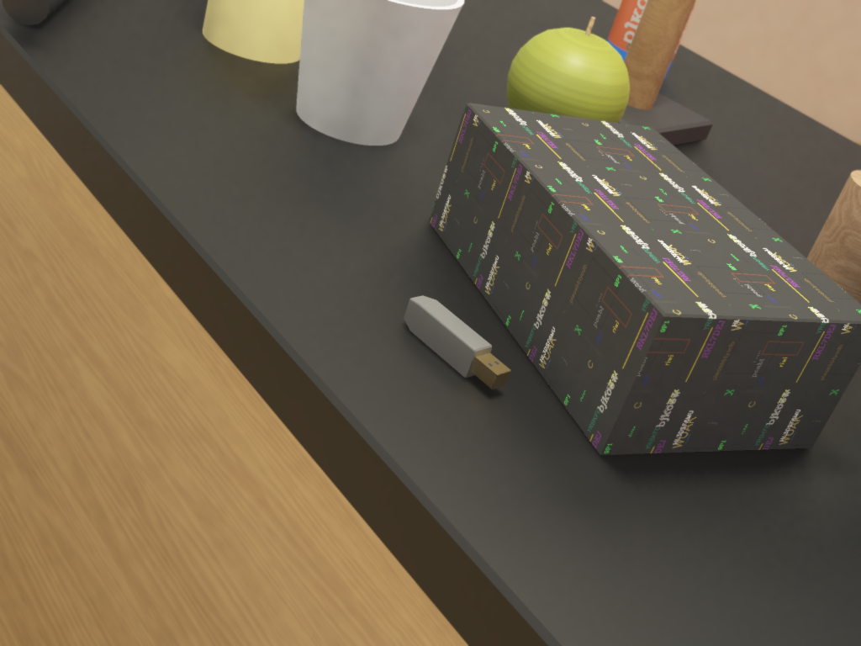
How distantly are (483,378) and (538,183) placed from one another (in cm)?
8.3

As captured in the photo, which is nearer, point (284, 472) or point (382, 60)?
point (382, 60)

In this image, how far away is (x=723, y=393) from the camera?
0.403 m

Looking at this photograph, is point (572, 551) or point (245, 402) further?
point (245, 402)

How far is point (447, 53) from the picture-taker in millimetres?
758

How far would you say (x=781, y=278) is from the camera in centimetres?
42.3

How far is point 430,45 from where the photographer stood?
55.4 cm

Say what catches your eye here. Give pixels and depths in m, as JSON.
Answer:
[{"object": "box", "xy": [644, 286], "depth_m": 0.382}]

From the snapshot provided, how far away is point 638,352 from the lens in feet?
1.244

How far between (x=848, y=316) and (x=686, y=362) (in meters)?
0.072

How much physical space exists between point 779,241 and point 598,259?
0.099 m

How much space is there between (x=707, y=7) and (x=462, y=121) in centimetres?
341.9

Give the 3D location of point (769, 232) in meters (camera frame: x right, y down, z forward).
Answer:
(0.140, -0.037, 0.462)

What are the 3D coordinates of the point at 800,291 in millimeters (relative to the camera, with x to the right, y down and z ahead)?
(139, -12, 418)

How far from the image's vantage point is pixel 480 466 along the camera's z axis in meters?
0.372

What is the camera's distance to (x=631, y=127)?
1.735 ft

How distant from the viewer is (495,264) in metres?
0.466

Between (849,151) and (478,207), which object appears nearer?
(478,207)
